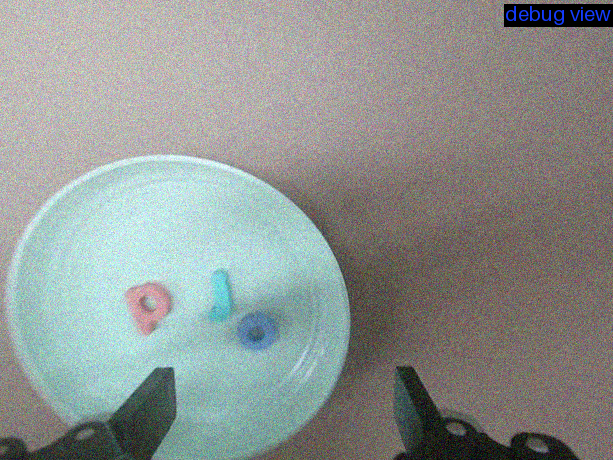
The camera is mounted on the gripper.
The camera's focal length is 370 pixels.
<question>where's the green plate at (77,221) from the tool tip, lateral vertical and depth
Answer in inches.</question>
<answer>left: 4.8 inches, up: 2.6 inches, forward: 2.1 inches</answer>
